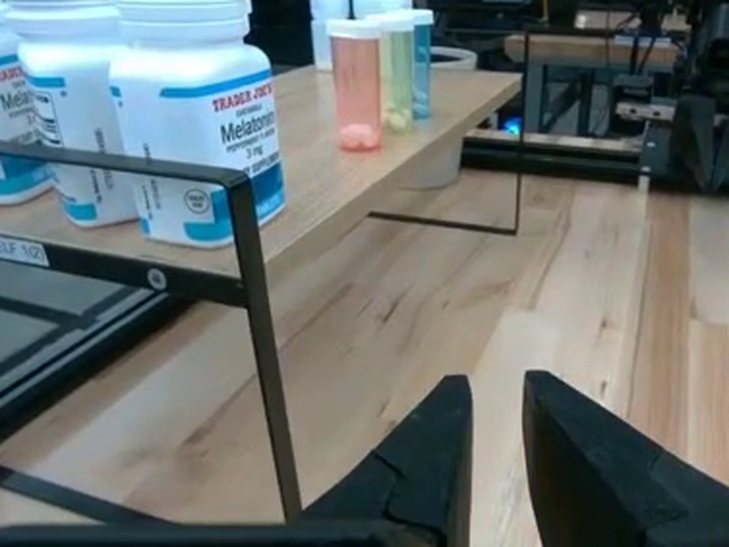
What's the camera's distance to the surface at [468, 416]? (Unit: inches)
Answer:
approx. 3.4in
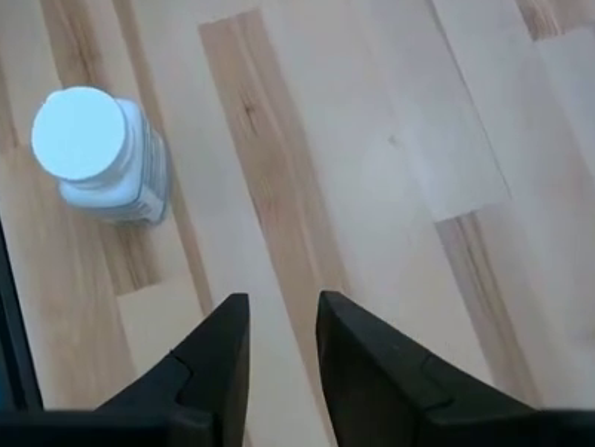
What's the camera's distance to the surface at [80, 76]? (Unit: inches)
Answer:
approx. 10.8in
